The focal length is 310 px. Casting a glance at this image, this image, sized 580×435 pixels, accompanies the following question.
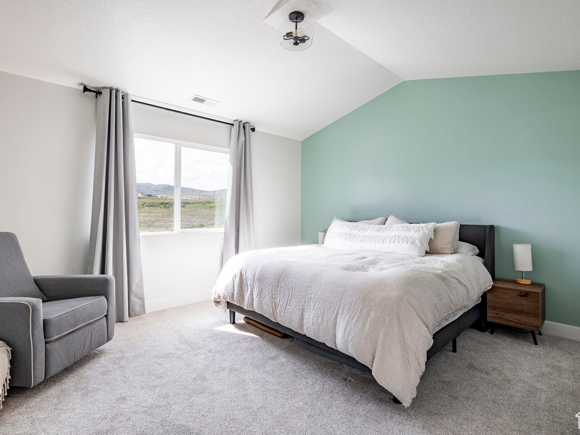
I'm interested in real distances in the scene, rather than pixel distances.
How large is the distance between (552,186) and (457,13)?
179 centimetres

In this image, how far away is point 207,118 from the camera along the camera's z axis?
390cm

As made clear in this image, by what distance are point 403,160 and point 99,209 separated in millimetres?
3426

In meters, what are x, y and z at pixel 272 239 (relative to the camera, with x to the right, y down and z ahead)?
(-0.27, 0.33, 4.71)

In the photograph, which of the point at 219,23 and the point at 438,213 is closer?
the point at 219,23

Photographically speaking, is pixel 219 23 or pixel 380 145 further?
pixel 380 145

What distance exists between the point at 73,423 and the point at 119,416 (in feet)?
0.71

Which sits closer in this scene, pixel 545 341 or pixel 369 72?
pixel 545 341

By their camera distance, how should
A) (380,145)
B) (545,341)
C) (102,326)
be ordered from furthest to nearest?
(380,145) → (545,341) → (102,326)

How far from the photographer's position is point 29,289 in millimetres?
2267

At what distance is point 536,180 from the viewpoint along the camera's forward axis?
9.78 feet

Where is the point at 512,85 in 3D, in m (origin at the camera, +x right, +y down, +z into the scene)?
(2.15, -1.28, 3.11)

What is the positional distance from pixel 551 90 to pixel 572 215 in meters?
1.14

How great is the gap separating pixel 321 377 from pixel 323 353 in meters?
0.16

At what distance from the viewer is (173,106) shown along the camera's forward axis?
3.54m

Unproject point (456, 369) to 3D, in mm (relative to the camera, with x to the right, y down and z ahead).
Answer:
(1155, 1052, 2210)

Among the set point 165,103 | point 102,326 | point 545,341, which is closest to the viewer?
point 102,326

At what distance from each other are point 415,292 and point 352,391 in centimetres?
72

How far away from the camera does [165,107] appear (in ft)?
11.5

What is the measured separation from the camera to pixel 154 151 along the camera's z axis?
3551 millimetres

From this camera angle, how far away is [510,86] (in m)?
3.12

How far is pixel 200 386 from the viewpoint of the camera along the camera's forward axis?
1.92 metres

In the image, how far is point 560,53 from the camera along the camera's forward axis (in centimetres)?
258
